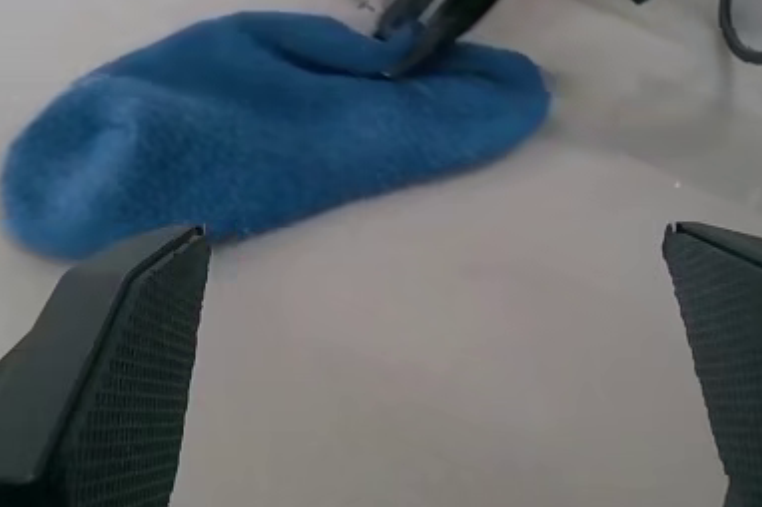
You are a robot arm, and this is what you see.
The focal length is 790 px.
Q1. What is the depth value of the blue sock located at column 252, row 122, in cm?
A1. 23.0 centimeters

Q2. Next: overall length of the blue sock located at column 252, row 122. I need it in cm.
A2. 16.3 centimeters

